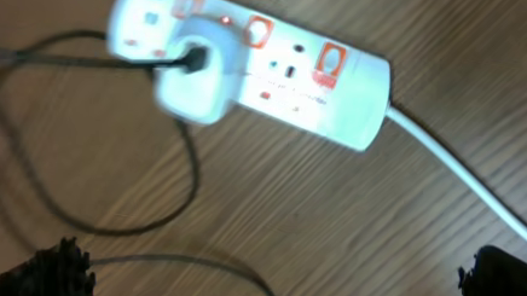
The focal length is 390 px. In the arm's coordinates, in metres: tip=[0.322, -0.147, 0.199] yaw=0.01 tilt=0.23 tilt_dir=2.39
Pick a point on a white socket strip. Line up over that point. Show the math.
White socket strip: pixel (316, 83)
Going straight down, the gripper lands at: (331, 100)
Gap right in the picture ≈ -0.011 m
Gap up in the picture ≈ 0.011 m
Picture right, in the arm's axes = (cos(yaw), sin(yaw)) = (cos(0.01), sin(0.01)) = (1.000, 0.010)
Picture up, in the arm's axes = (-sin(yaw), cos(yaw)) = (-0.010, 1.000)
Move = gap right × picture right + gap up × picture up = -0.011 × (1.000, 0.010) + 0.011 × (-0.010, 1.000) = (-0.011, 0.011) m
Goal = tip + move = (0.322, -0.147) + (-0.011, 0.011) = (0.311, -0.136) m
Distance to move = √((-0.011)² + 0.011²) = 0.016 m
Lined up before the move (within 0.02 m)? 0.016 < 0.02, so yes
